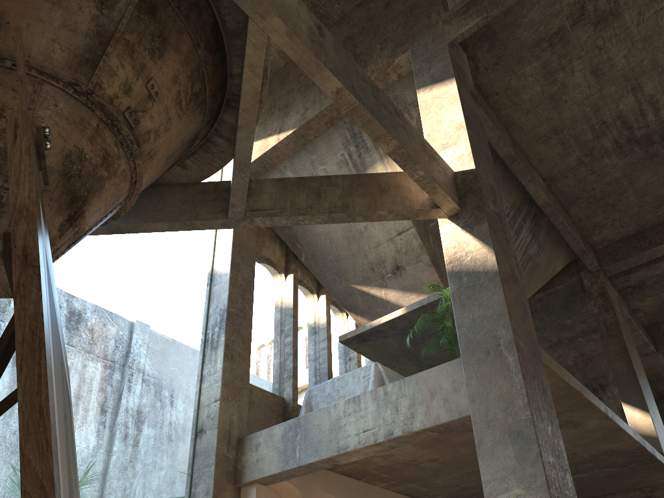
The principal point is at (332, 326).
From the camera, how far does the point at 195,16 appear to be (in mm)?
5183

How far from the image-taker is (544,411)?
5.62m

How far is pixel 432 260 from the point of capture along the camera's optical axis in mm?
9856

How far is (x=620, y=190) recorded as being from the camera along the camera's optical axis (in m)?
11.9

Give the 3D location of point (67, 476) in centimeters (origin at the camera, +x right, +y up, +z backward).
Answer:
(-32, -18, -69)

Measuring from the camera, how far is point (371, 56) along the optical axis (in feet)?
31.3

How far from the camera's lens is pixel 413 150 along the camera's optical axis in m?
6.26

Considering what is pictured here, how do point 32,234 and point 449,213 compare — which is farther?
point 449,213

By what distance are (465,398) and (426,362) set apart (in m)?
5.00

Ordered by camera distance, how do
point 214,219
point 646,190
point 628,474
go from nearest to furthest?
point 214,219 → point 628,474 → point 646,190

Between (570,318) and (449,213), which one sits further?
(570,318)

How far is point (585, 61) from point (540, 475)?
24.3 feet

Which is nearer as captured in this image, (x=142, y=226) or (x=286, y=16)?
(x=286, y=16)

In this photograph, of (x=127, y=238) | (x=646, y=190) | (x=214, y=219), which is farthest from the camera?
(x=127, y=238)

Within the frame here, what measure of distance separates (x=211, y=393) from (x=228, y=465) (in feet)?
3.86

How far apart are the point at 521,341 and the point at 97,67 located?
4.60 metres

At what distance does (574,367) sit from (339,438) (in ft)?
40.8

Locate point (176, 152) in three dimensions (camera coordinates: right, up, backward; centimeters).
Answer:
(-159, 176, -580)

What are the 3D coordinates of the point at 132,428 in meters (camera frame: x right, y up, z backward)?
(-16.84, -8.63, -48.13)

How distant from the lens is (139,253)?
2609 centimetres

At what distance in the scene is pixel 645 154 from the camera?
11.0 meters

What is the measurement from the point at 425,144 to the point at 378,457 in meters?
4.79

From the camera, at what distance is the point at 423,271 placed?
9.94 meters
